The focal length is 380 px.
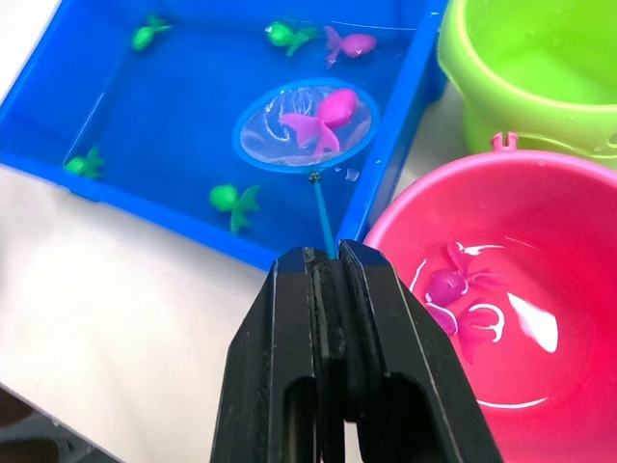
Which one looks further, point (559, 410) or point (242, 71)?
point (242, 71)

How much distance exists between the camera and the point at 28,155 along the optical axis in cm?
28.8

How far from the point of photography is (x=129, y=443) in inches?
8.68

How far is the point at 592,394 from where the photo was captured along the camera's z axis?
6.19 inches

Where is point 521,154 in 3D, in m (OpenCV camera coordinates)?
(0.079, -0.028, 0.139)

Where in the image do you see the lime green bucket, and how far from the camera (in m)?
(540, 68), 0.223 m

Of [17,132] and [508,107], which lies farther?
[17,132]

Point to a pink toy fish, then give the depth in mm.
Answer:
[323,116], 195 mm

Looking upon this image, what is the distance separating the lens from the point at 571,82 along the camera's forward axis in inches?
8.54

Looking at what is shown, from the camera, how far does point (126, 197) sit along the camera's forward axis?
0.225 metres

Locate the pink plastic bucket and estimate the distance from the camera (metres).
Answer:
[540, 203], 0.156 metres

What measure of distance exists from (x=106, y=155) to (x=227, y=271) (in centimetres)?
16.4

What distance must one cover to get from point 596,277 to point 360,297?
14.9cm

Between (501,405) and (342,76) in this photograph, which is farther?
(342,76)

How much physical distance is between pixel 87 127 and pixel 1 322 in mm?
169

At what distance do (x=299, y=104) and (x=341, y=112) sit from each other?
27 millimetres

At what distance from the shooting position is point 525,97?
5.54 inches

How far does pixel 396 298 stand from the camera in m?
0.067

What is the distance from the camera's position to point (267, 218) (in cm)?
23.7

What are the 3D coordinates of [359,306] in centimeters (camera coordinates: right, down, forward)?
(0.9, 1.4, 6.6)
